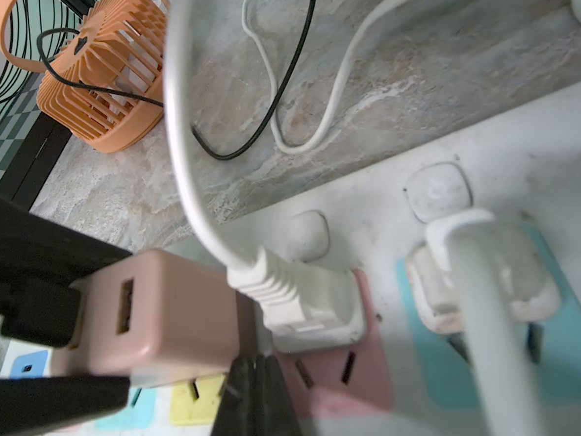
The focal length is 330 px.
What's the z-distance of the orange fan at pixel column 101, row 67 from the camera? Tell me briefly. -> The camera is 9.3 inches from the orange fan at pixel column 101, row 67.
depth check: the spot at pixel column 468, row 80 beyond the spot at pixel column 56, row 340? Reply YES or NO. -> YES
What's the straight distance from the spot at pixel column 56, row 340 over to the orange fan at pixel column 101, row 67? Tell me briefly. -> Just about 8.6 inches.
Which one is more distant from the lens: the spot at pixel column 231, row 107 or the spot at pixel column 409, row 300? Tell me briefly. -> The spot at pixel column 231, row 107 is the farther one.
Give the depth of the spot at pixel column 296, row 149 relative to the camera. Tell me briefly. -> 7.0 inches or so.
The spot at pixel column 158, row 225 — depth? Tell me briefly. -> I'd say 8.7 inches.
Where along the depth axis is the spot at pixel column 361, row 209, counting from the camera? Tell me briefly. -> Roughly 4.7 inches from the viewpoint.
